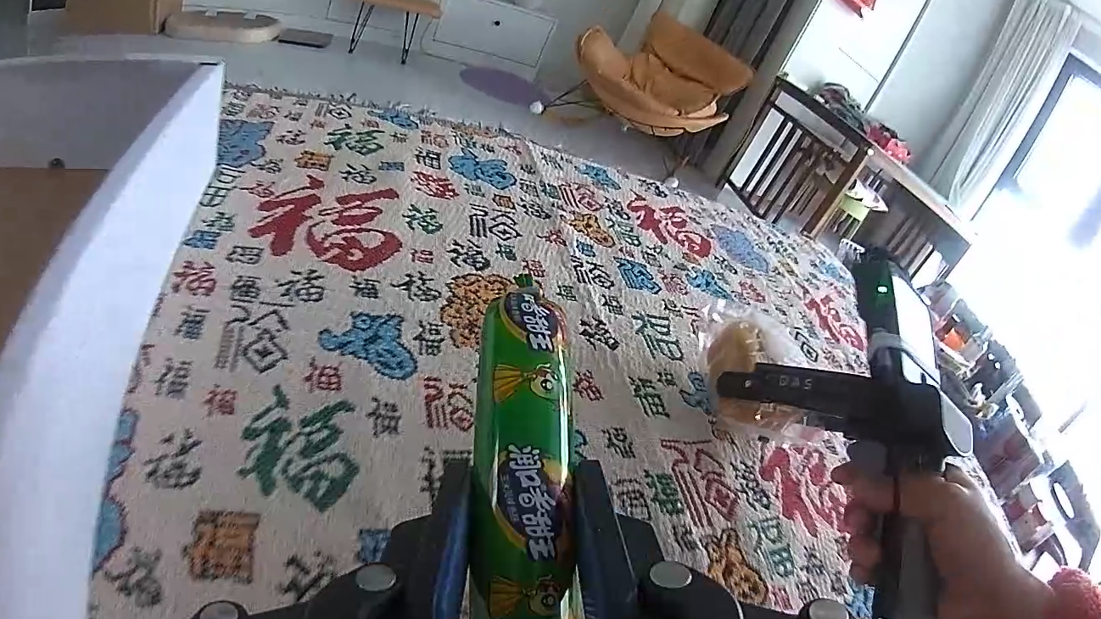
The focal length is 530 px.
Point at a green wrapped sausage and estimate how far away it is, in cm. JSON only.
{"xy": [520, 423], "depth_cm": 11.3}
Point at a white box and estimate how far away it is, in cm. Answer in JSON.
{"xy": [88, 235], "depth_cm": 16.0}
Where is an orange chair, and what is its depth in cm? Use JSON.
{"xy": [667, 74], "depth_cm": 218.2}
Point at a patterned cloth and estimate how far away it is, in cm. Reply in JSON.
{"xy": [343, 287], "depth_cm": 34.5}
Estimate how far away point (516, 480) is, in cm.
10.6
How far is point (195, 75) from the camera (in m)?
0.28
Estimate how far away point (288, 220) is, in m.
0.37
